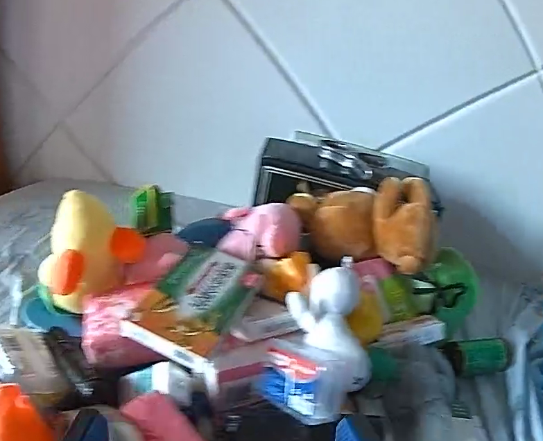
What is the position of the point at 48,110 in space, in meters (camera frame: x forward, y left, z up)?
(0.775, 0.444, 0.246)

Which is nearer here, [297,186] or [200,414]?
[200,414]

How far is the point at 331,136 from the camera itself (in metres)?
0.756

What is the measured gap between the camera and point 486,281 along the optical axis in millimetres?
733

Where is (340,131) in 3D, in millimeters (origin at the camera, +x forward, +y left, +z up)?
(750, -125, 162)

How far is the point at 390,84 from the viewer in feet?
2.292

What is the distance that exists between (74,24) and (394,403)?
801mm

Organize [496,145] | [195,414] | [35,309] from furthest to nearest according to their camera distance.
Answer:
[496,145]
[35,309]
[195,414]

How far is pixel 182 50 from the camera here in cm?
70.7

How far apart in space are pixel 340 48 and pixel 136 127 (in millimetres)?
402

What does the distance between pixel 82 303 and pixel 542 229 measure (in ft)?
2.828

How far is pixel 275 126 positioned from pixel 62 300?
0.487 meters

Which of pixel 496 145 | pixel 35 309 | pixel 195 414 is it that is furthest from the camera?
pixel 496 145

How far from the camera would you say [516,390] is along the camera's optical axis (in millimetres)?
485

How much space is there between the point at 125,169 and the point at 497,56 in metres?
0.743

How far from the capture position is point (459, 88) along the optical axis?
0.683m

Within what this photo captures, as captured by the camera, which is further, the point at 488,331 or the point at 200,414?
the point at 488,331

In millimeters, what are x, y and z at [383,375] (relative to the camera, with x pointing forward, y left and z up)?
(407, -118, -153)

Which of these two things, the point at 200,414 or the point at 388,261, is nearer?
the point at 200,414

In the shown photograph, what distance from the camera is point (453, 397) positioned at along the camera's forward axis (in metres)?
0.424

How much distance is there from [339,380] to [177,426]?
144 millimetres

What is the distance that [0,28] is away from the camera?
68.6 cm

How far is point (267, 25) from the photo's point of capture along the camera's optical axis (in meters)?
0.675
